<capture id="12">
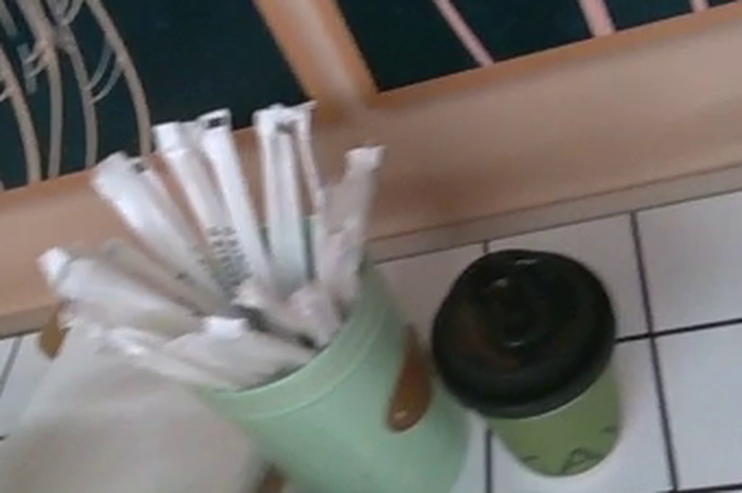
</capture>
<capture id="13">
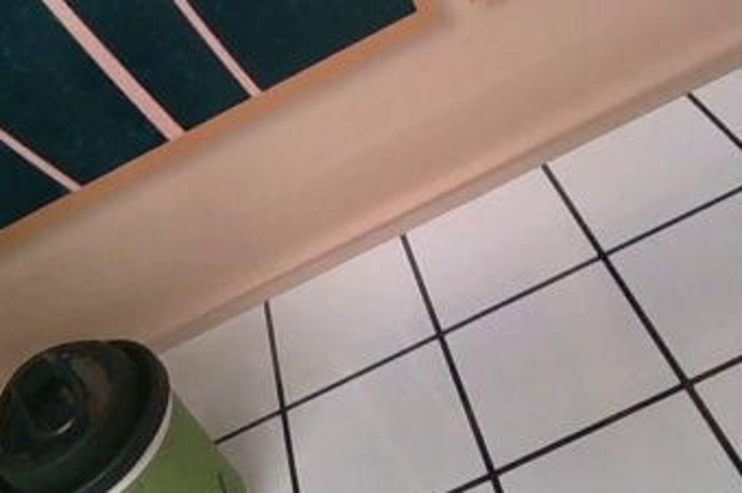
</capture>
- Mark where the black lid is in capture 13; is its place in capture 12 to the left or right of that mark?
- right
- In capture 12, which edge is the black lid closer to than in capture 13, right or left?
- right
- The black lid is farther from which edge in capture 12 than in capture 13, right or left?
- left
